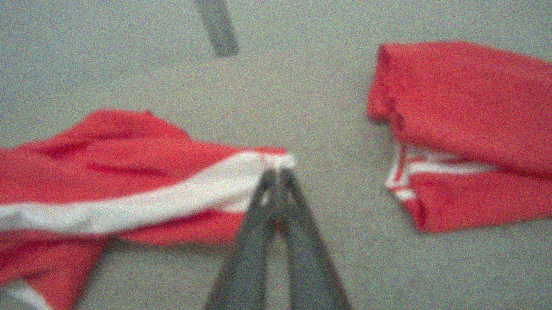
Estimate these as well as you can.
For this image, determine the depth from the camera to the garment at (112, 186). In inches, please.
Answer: 6 inches
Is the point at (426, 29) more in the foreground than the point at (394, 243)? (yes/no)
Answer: no
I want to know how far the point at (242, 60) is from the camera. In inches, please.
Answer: 14 inches
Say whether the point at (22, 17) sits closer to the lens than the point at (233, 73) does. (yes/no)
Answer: no
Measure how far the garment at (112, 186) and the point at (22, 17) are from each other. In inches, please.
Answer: 35 inches
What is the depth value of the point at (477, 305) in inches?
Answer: 5 inches
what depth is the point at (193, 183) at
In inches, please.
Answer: 5 inches
